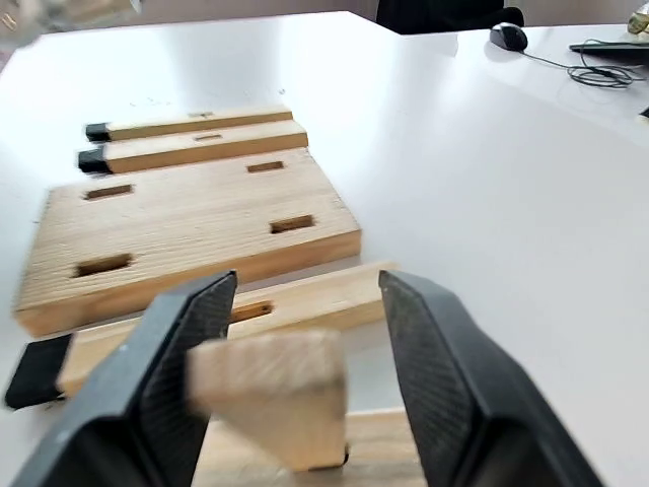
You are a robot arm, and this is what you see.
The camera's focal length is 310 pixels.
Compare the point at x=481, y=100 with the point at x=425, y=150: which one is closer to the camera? the point at x=425, y=150
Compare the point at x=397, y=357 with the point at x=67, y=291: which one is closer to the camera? the point at x=397, y=357
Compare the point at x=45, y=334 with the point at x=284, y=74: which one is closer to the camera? the point at x=45, y=334
